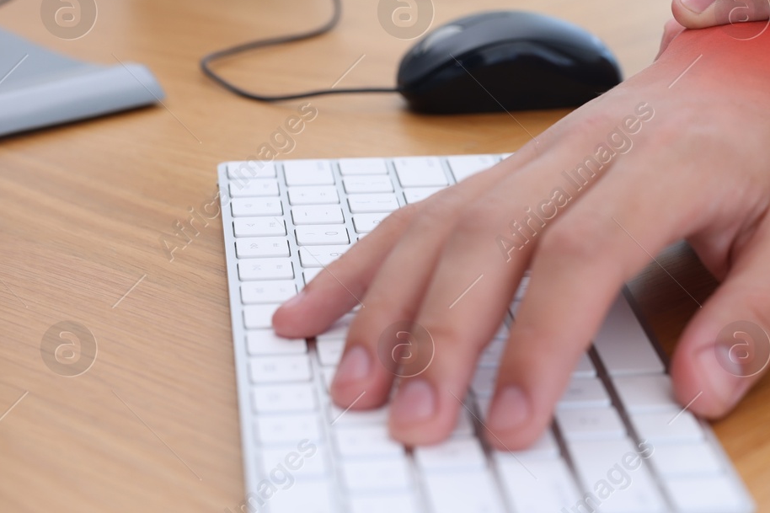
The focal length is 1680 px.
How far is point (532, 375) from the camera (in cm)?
52.2
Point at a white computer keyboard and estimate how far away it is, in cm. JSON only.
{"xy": [453, 479], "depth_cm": 50.6}
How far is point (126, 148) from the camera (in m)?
0.718
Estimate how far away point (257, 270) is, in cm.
60.9
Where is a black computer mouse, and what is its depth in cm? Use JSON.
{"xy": [505, 64], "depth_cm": 74.1}
